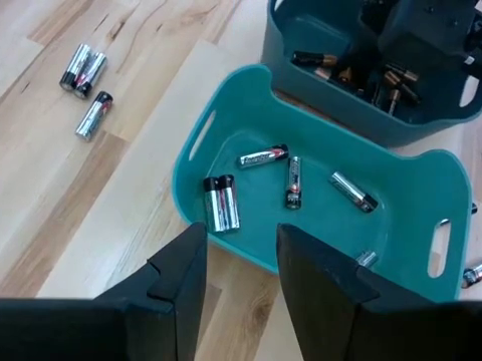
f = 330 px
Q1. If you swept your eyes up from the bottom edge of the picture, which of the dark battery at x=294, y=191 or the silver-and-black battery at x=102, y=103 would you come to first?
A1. the dark battery

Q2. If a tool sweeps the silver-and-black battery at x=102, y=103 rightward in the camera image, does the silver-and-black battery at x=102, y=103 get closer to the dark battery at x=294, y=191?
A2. yes

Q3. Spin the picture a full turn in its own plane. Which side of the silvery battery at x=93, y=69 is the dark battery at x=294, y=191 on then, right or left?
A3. right

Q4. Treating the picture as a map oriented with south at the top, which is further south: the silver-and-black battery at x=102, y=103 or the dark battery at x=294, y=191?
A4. the silver-and-black battery

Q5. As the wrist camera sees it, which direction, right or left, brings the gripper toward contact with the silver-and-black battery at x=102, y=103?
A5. left

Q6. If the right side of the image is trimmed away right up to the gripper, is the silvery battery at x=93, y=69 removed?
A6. no

